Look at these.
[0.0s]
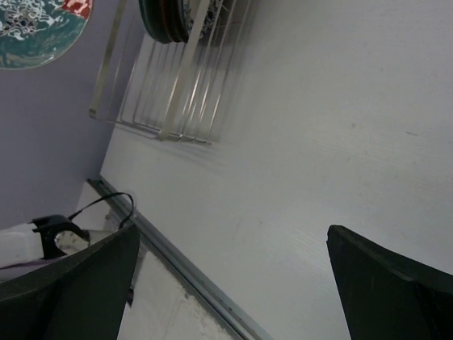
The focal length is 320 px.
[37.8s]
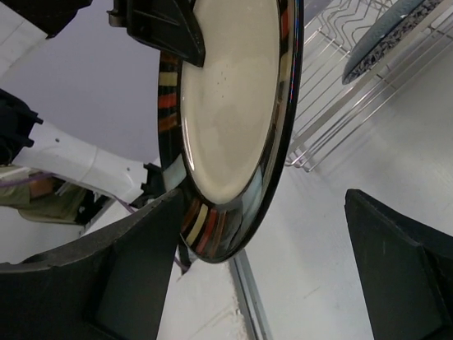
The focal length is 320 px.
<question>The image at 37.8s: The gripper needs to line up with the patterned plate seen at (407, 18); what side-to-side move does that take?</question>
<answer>My estimate is 16 cm right.</answer>
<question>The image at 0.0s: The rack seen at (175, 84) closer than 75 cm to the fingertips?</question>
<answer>yes</answer>
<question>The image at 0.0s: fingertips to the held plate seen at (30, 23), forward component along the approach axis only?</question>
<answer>33 cm more.</answer>
